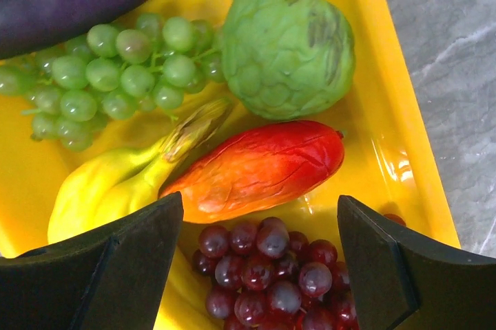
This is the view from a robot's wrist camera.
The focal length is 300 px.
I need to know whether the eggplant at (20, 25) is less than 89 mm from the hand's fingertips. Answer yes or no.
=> no
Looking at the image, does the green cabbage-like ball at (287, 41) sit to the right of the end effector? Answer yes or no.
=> yes
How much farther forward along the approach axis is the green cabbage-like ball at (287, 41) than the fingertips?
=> 1.5 in in the pointing direction.
